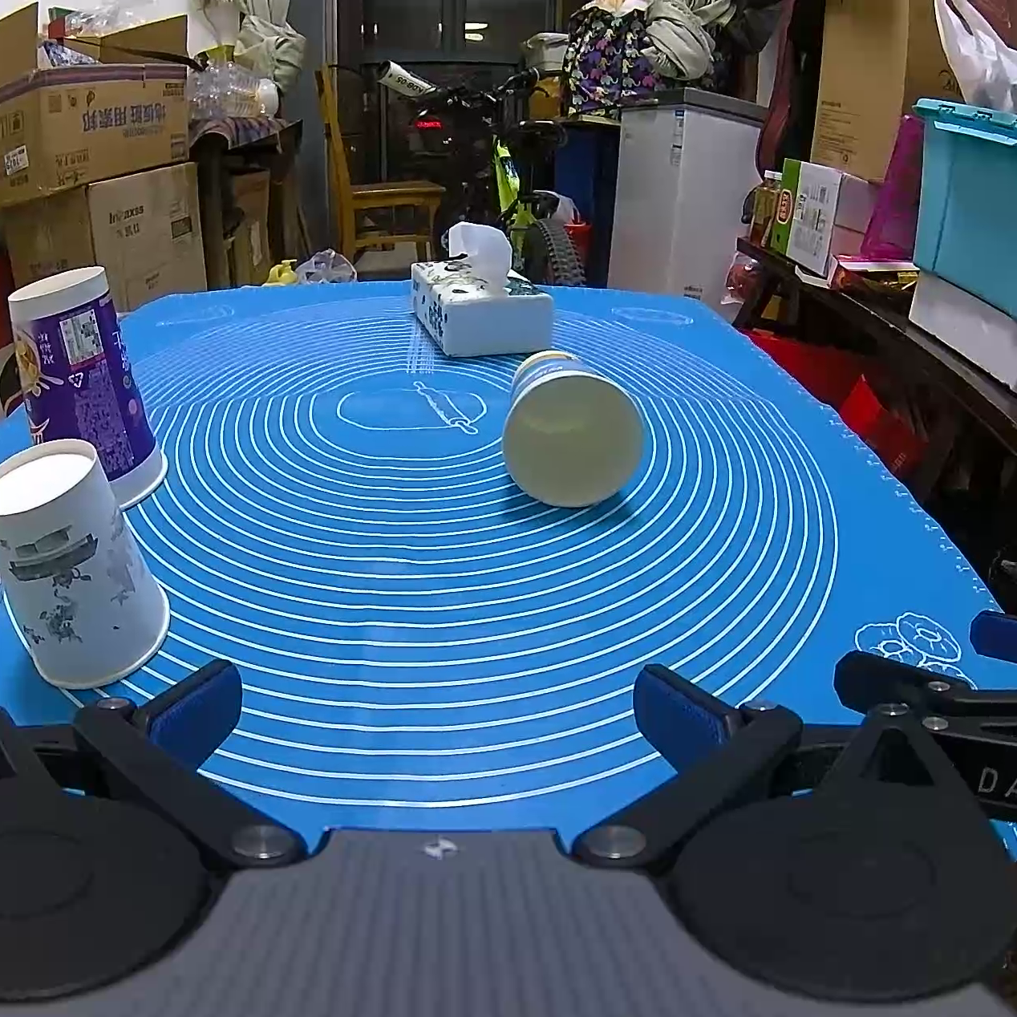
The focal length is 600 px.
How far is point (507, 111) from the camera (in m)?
1.292
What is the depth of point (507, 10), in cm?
219.9
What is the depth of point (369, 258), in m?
2.352
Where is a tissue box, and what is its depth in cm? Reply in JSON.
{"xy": [479, 309], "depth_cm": 43.3}
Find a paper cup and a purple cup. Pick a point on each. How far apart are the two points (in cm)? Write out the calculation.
Paper cup: at (569, 430), depth ≈ 27.3 cm
Purple cup: at (80, 380), depth ≈ 24.9 cm
Gap across the image ≈ 23.8 cm
Depth gap = 27.3 − 24.9 = 2.4 cm
Straight-line distance = √(gap across the image² + depth gap²) = √(23.8² + 2.4²) = 23.9 cm
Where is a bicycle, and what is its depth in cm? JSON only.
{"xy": [520, 200], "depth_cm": 108.8}
